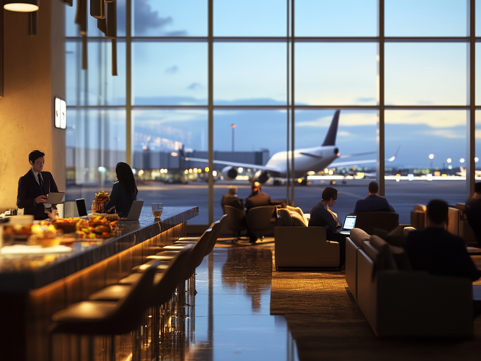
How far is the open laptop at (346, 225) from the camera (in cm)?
639.1
